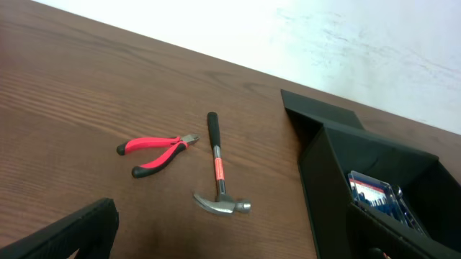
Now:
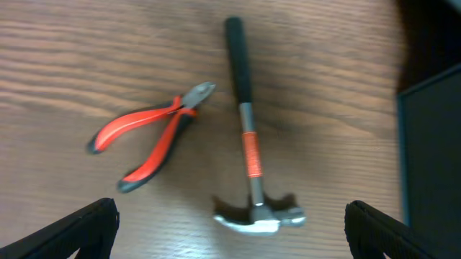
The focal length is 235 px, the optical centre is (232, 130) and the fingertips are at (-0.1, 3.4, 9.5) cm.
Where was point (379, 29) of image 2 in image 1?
[286, 135]
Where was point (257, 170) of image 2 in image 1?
[222, 176]
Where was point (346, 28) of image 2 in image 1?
[270, 131]
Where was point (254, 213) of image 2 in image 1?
[219, 197]
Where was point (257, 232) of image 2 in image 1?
[221, 212]
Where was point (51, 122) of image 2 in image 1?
[93, 135]
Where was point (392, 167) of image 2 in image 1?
[299, 195]
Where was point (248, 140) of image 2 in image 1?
[217, 162]
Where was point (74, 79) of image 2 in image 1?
[116, 119]
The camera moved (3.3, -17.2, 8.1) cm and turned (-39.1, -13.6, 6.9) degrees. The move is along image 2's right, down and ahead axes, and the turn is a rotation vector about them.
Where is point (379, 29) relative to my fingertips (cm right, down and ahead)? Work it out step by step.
Same point in image 1: (286, 135)
Lens distortion: small
Without the rotation = (286, 135) rotated by (39.1, 13.6, -6.9) degrees = (367, -79)
Disparity in y = -79 - 29 = -108 px
Pixels from centre = -79 - 130 = -209 px
Depth = (focal length * move down - pixels from centre * move ahead) / disparity = (235 * (-17.2) - (-209) * 8.1) / (-108) = (-4042 - (-1692.9)) / (-108) = -2349.1 / (-108) = 21.8 cm
Right of the camera ≈ 13.8 cm
Down from the camera ≈ -9.5 cm
From the fingertips = (right, down, depth) - fingertips = (13.8, -9.5, 21.8) - (-0.1, 3.4, 9.5) = (13.9, -12.9, 12.3) cm
If I closed now, would that point be between the fingertips? no
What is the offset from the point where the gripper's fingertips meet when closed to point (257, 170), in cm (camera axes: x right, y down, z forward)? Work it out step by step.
Same point in image 1: (222, 176)
Lens distortion: small
Without the rotation = (222, 176) rotated by (39.1, 13.6, -6.9) degrees = (278, 1)
Disparity in y = 1 - 170 = -169 px
Pixels from centre = 1 - 130 = -129 px
Depth = (focal length * move down - pixels from centre * move ahead) / disparity = (235 * (-17.2) - (-129) * 8.1) / (-169) = (-4042 - (-1044.9)) / (-169) = -2997.1 / (-169) = 17.7 cm
Right of the camera = (x - centre x) * depth / focal length = (257 - 232) * 17.7 / 235 = 1.9 cm
Down from the camera = (y - centre y) * depth / focal length = (170 - 130) * 17.7 / 235 = 3.0 cm
From the fingertips = (right, down, depth) - fingertips = (1.9, 3.0, 17.7) - (-0.1, 3.4, 9.5) = (2.0, -0.4, 8.2) cm
If I closed now, would that point be between the fingertips? no
